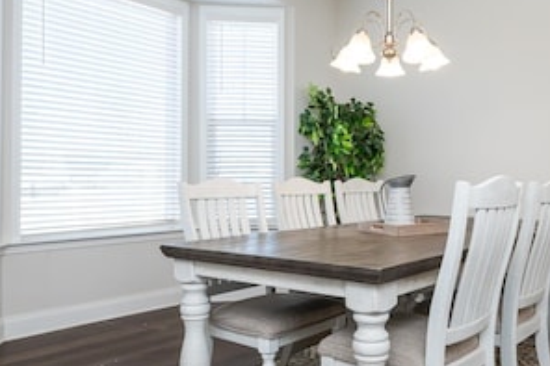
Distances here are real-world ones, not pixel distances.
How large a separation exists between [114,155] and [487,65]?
295 centimetres

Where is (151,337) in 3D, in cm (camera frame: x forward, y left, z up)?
(368, 76, -100)

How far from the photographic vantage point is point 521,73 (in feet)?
12.4

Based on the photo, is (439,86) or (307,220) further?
(439,86)

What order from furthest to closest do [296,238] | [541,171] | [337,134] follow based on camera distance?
[337,134] → [541,171] → [296,238]

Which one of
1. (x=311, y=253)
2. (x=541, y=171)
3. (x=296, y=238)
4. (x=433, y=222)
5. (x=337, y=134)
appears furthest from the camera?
(x=337, y=134)

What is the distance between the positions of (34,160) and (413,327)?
2988mm

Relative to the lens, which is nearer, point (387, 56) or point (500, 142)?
point (387, 56)

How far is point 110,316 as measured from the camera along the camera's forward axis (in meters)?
4.19

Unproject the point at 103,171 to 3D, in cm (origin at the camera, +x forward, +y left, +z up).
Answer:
(429, 123, 8)

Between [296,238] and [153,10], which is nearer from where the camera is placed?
[296,238]

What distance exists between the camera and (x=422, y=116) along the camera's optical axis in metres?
4.44

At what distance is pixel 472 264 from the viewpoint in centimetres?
165

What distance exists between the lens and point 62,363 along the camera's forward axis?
3.24 metres

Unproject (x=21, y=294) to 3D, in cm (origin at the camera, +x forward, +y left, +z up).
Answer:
(383, 159, -72)

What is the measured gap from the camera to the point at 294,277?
6.12 feet

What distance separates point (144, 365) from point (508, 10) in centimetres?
347

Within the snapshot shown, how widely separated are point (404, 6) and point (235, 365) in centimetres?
324

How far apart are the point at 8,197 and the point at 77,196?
445mm

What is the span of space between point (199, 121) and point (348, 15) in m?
1.75

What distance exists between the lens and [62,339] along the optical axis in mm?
3709

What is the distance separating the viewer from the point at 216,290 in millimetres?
2352

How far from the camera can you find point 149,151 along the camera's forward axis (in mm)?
4538
